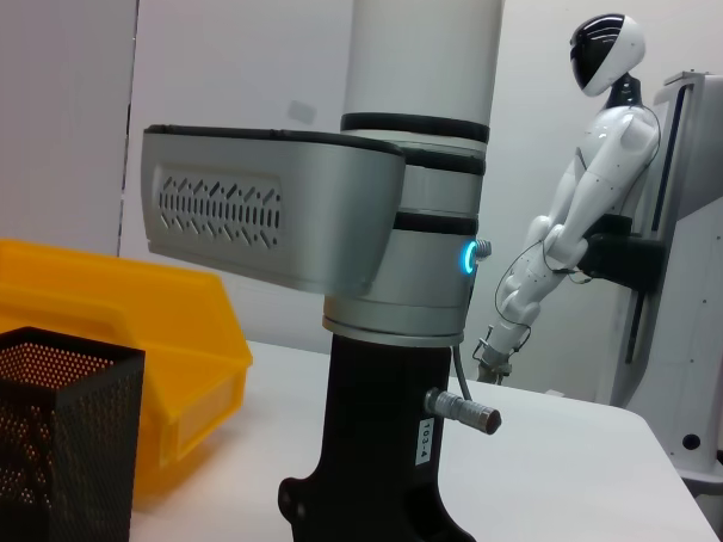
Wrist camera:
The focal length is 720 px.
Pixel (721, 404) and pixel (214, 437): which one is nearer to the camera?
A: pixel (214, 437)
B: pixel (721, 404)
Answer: A
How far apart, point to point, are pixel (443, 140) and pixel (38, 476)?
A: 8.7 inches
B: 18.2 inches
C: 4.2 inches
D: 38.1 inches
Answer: A
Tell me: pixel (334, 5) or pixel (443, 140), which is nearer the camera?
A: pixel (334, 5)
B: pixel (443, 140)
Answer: B
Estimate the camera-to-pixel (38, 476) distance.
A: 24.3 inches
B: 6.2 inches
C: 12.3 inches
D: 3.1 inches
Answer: C
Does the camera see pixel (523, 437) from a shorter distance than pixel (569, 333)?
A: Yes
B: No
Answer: A
